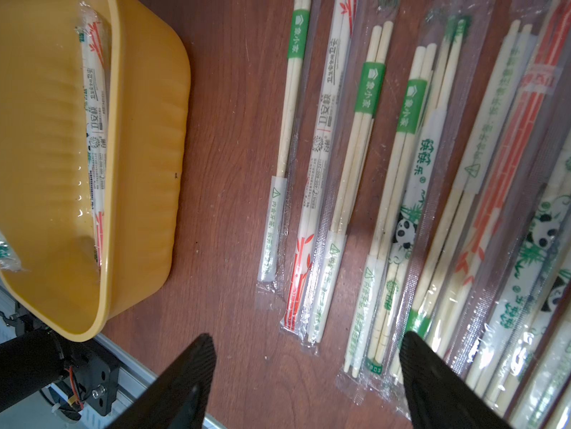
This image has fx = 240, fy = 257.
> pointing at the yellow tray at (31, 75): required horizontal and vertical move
Left 10.0 inches, then up 3.7 inches
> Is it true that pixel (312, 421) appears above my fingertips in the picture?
No
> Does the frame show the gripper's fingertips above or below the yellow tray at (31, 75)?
Below
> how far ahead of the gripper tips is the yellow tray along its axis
7.1 inches
